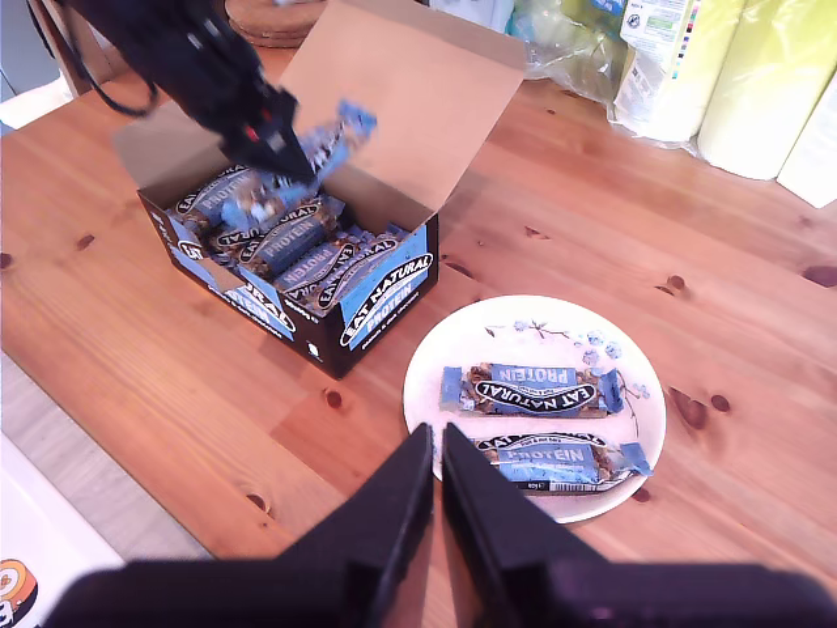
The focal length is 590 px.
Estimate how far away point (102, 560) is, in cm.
40.0
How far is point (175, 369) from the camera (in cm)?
51.4
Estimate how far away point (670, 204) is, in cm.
62.9
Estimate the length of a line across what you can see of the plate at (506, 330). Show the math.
Physical size ≈ 19.3 cm
Edges: (404, 391), (655, 377)
Size in the image = √((655 - 404)² + (391 - 377)²) = 251 px
